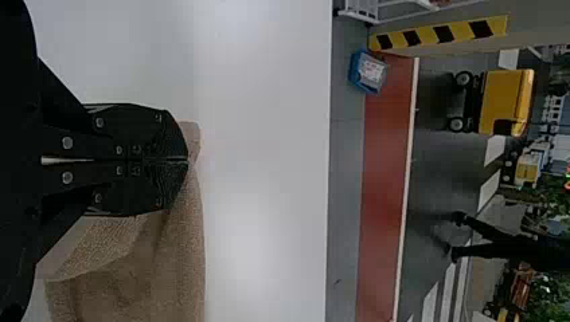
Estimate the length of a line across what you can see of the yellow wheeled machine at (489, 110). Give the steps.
Real size ~ 70.8 cm
Edge pixels: (488, 134), (493, 72)
Size in the image = sqrt((493 - 488)**2 + (134 - 72)**2) = 62 px
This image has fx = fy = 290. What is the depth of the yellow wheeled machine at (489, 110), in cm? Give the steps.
Distance from the camera = focal length * real size / size in the image = 290 * 70.8 / 62 = 331.2 cm
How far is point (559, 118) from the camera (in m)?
10.44
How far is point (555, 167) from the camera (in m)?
9.53
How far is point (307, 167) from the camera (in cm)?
51.5
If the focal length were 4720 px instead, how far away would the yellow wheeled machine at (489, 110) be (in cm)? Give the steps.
Distance from the camera = focal length * real size / size in the image = 4720 * 70.8 / 62 = 5389.9 cm
